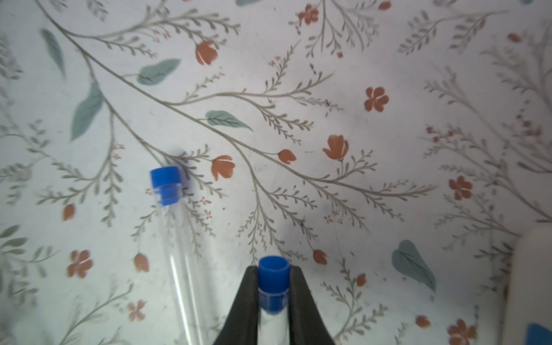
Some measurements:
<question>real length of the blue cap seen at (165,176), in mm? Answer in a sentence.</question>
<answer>The physical length of the blue cap seen at (165,176) comes to roughly 21 mm.</answer>
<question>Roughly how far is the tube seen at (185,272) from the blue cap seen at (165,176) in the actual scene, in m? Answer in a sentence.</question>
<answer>The vector from the tube seen at (185,272) to the blue cap seen at (165,176) has a length of 0.057 m.</answer>
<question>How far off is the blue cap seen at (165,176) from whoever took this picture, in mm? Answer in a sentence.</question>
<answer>Along the camera's viewing axis, the blue cap seen at (165,176) is 112 mm out.</answer>
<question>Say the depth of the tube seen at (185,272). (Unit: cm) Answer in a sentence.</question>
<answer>Looking through the camera, the tube seen at (185,272) is about 11.9 cm away.</answer>
